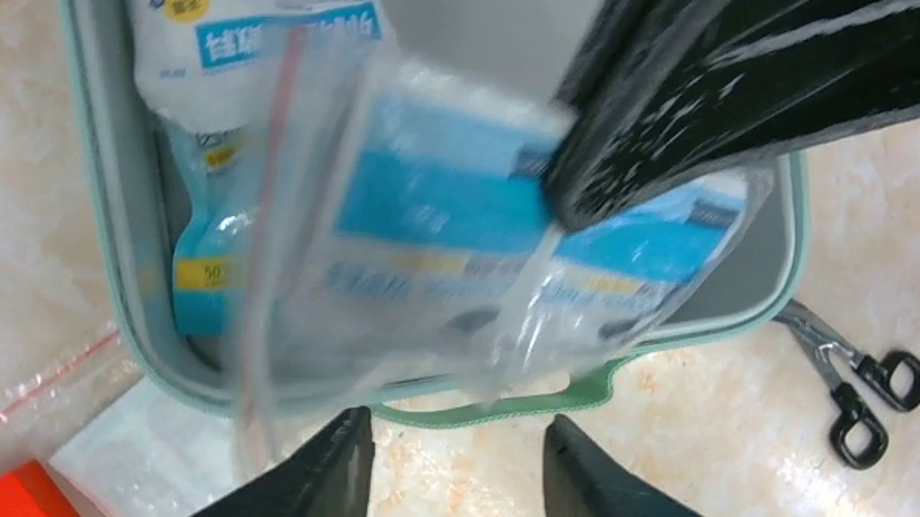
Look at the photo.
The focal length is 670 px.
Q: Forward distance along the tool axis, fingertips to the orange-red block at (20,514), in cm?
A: 3.2 centimetres
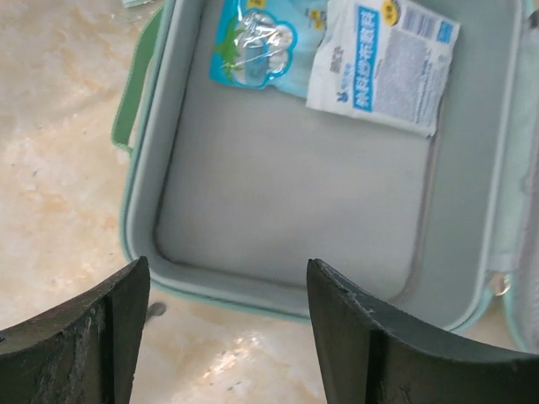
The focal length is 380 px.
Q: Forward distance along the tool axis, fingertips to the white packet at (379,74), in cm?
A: 18.1 centimetres
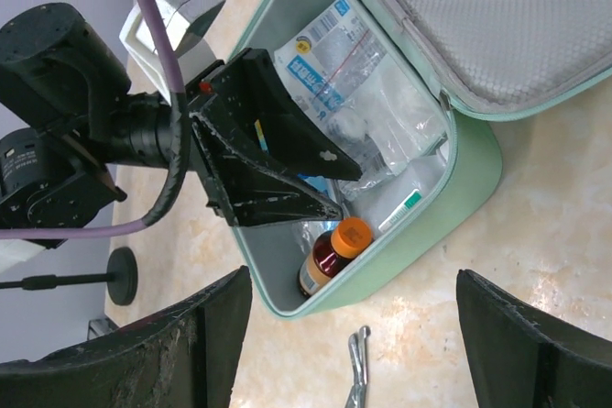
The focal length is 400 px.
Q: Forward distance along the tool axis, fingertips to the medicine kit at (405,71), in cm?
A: 16.9 centimetres
